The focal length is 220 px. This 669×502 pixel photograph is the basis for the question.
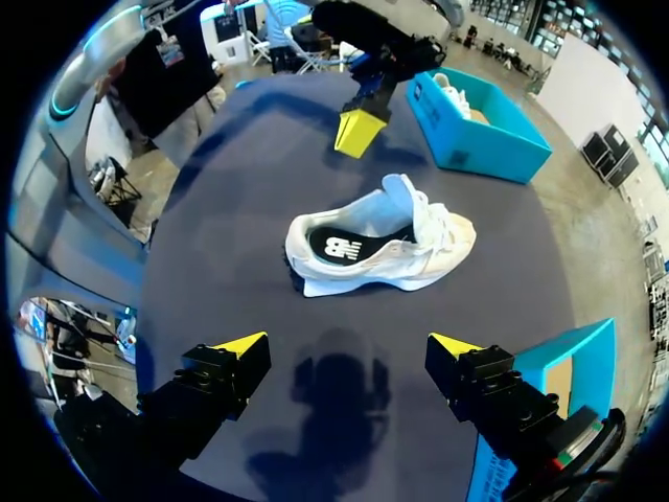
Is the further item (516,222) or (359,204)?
(516,222)

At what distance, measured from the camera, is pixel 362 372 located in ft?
0.91

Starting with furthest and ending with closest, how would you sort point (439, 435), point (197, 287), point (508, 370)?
point (197, 287), point (439, 435), point (508, 370)

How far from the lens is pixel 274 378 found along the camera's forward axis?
0.27 metres

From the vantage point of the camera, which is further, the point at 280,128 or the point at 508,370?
the point at 280,128

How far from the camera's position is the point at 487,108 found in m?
0.52

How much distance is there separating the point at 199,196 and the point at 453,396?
0.52 m

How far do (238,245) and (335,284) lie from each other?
185mm

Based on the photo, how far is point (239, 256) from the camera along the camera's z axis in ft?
1.11

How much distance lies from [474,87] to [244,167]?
2.473ft

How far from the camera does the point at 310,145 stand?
0.44 meters

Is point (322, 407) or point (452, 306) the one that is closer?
point (322, 407)

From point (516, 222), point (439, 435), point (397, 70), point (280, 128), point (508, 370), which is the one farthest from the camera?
point (280, 128)

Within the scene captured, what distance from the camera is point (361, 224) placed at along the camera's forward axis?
0.971 feet

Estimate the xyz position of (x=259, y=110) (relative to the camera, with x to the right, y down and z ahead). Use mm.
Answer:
(-271, -444, 518)

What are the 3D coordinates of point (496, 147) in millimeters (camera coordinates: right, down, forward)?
(313, -233, 351)

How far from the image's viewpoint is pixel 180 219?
36.4 cm

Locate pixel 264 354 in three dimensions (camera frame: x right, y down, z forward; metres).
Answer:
(-0.042, 0.048, 0.096)

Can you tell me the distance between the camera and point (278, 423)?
0.792 ft

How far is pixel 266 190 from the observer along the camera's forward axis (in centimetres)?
39.1

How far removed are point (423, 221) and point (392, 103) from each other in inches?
21.67

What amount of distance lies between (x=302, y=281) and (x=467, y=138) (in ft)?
1.34

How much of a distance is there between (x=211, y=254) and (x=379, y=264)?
294mm
